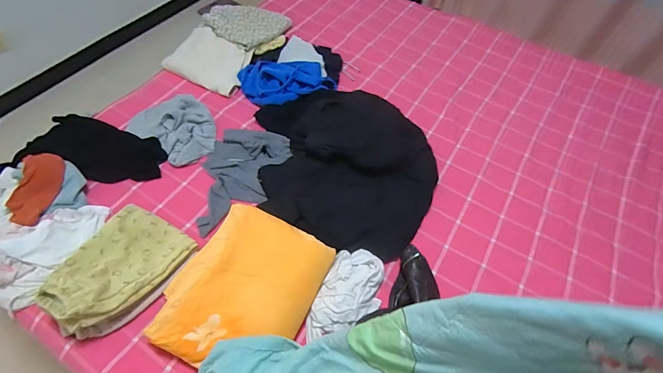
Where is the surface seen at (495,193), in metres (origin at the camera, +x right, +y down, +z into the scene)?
(0.505, 0.022, 1.107)

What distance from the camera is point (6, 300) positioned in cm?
81.0

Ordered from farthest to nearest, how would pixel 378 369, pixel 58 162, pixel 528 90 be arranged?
pixel 528 90 → pixel 58 162 → pixel 378 369

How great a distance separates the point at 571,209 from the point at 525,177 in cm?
15.4

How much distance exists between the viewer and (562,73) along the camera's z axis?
1.384 meters

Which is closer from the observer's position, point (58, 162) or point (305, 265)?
point (305, 265)

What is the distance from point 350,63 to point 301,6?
16.45 inches

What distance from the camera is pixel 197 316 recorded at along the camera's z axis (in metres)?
0.775

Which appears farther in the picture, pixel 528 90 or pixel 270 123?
pixel 528 90

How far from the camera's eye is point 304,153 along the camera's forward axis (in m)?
0.973

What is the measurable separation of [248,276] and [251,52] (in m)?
0.855

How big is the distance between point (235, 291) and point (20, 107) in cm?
175.6

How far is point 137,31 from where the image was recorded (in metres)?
2.153

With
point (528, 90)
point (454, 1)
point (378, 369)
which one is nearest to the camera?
point (378, 369)

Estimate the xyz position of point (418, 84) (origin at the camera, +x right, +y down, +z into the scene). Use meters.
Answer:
(0.327, -0.384, 1.355)

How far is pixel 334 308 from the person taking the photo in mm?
850

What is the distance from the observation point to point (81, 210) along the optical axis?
94.6 centimetres

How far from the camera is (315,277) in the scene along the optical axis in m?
0.868

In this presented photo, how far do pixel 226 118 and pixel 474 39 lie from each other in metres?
1.050

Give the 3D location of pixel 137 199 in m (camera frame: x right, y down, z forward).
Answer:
(-0.553, 0.036, 1.024)

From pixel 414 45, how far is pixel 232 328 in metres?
1.247

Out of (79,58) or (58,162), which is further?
(79,58)

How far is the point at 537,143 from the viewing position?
47.59 inches
